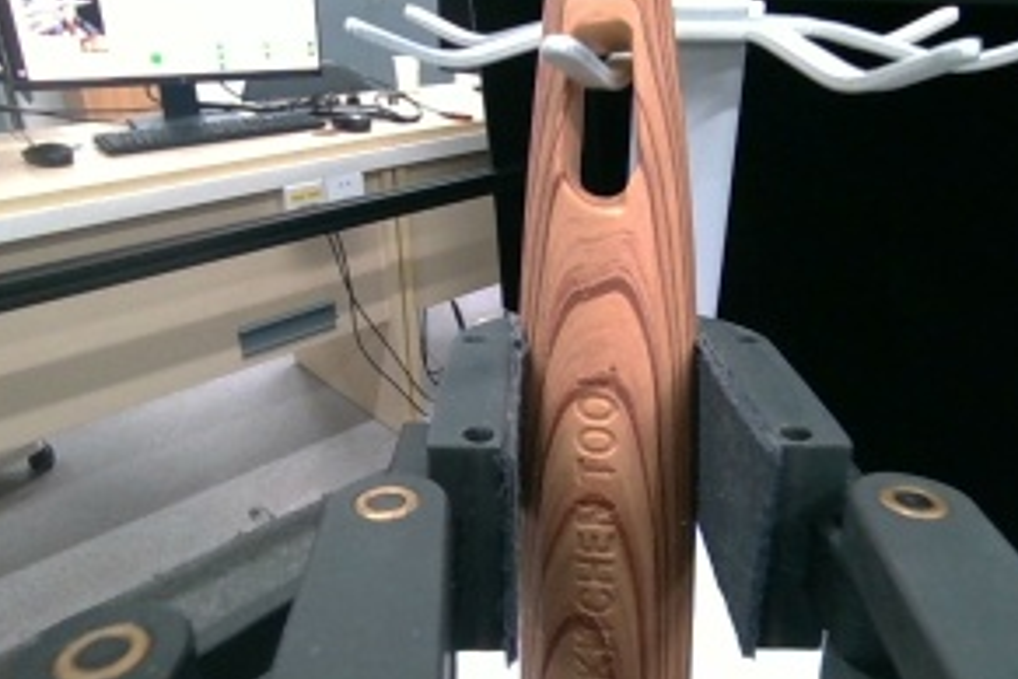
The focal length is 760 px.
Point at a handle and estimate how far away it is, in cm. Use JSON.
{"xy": [610, 260], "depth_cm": 9.6}
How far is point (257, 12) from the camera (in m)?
1.717
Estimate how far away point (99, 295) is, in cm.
136.6
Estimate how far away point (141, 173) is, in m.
1.377
